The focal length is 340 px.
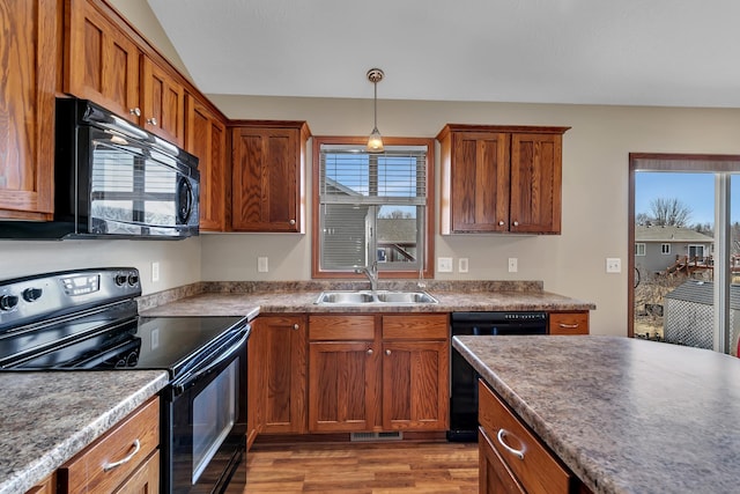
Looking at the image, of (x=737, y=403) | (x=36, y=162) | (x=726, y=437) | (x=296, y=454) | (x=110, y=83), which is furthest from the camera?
(x=296, y=454)

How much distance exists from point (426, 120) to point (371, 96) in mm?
487

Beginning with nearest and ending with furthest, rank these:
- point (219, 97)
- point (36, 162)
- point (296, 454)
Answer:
1. point (36, 162)
2. point (296, 454)
3. point (219, 97)

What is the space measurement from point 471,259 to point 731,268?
228 cm

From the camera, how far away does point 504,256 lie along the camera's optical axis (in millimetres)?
2857

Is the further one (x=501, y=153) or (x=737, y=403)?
(x=501, y=153)

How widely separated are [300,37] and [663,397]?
8.62ft

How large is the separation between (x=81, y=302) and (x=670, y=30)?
3.69 m

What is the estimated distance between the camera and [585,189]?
9.36 feet

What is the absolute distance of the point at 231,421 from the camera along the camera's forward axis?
5.21 feet

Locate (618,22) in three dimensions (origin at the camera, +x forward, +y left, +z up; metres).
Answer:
(2.21, -1.61, 1.46)

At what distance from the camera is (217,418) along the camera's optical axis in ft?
4.75

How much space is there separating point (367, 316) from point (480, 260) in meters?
1.21

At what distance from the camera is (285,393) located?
215cm

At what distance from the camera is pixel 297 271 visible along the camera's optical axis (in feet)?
9.18

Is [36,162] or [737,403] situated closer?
[737,403]

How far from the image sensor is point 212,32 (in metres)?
2.30

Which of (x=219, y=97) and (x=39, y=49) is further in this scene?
(x=219, y=97)

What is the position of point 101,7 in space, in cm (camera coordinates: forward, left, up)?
(124, 98, 87)

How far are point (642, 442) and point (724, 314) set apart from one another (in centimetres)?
348

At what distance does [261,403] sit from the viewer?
213 centimetres

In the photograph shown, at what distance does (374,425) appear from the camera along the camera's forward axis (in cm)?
216

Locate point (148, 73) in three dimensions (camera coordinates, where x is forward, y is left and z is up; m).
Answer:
(1.53, 1.00, 0.78)
